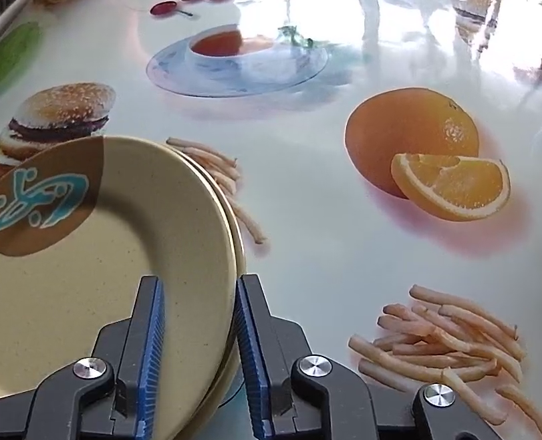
In camera coordinates, the spot at 264,16 has a depth of 24.2 cm.
Compared with the spot at 483,171, the spot at 89,135 is farther from the lens by 5.0 cm.
distance from the spot at 108,199 to the spot at 89,135 is roughly 8.2 cm
The z-distance from the camera to the spot at 108,199 is 15.7 cm.
